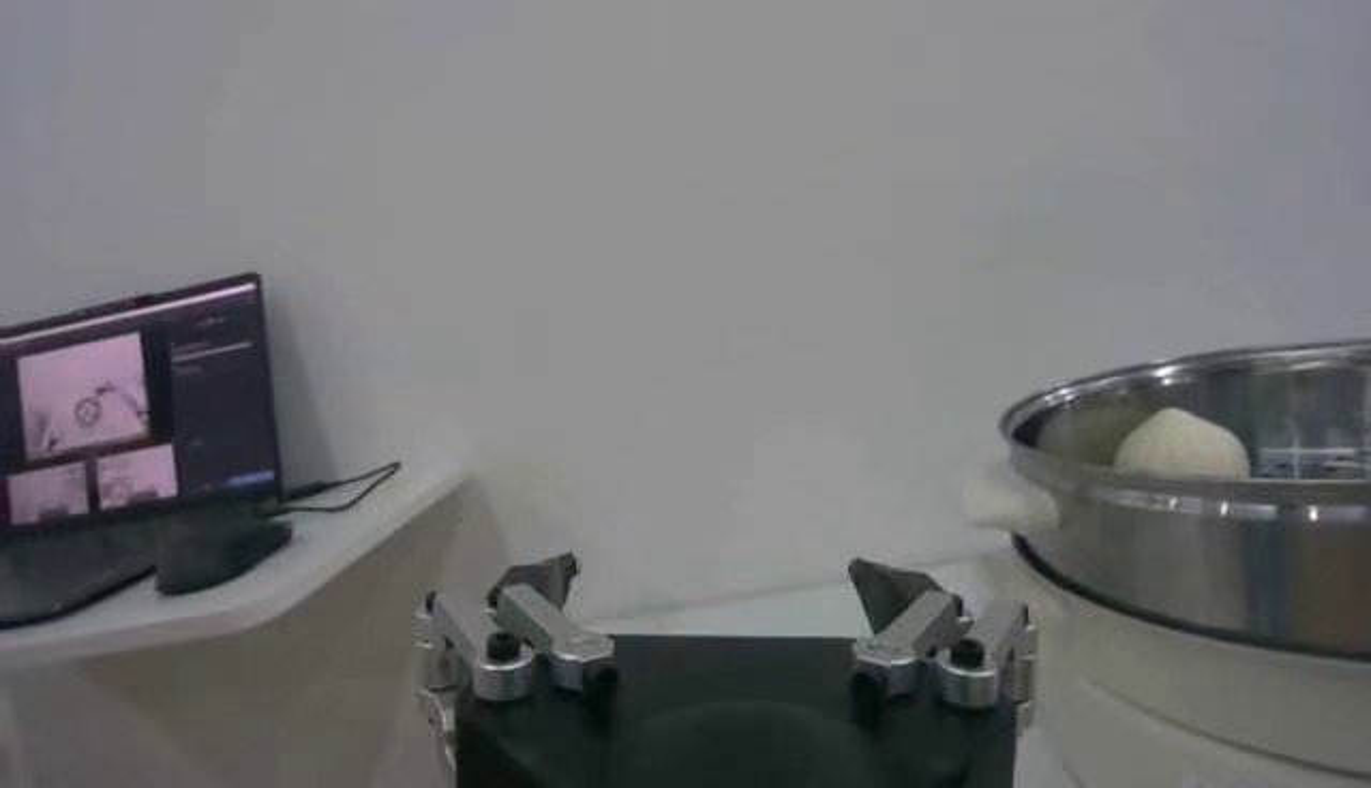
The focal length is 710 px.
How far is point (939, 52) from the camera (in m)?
0.687
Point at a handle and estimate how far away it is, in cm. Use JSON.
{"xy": [1007, 504], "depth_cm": 38.5}
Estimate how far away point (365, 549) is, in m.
0.582
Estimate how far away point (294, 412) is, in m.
0.808
